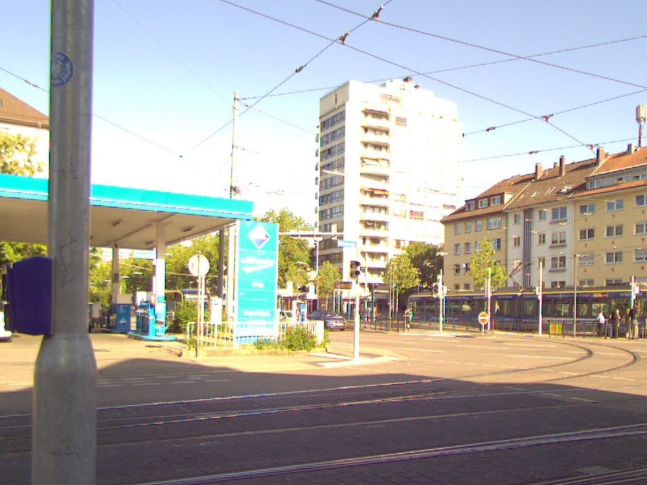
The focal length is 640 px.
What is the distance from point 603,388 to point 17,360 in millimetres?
12742

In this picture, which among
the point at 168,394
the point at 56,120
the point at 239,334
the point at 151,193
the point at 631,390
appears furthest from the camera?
the point at 151,193

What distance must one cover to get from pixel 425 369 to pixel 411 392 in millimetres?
4073

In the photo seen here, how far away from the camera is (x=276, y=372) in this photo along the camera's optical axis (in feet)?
44.7

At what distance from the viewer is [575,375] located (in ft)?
41.5

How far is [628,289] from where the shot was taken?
36.3 metres

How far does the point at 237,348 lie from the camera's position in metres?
18.4

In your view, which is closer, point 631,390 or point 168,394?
point 168,394

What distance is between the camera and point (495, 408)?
839 centimetres

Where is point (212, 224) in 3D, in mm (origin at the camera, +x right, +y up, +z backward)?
(-4804, 705, -27817)

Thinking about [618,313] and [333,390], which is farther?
[618,313]

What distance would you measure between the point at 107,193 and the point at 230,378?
39.5ft

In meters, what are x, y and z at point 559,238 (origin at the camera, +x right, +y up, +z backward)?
(27.40, 0.38, -73.52)

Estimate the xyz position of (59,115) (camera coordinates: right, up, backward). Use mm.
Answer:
(-653, 299, -1640)

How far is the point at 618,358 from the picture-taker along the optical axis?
17.4 metres

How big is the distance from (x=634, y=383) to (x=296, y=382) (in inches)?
248

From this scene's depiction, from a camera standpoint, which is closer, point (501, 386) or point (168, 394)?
point (168, 394)

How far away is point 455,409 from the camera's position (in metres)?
8.33

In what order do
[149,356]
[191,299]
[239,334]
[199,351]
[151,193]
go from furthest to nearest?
[191,299], [151,193], [239,334], [199,351], [149,356]

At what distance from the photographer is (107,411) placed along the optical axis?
26.2 feet

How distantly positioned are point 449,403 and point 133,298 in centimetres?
2129

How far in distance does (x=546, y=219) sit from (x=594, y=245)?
7.52 meters

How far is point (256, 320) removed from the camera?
778 inches
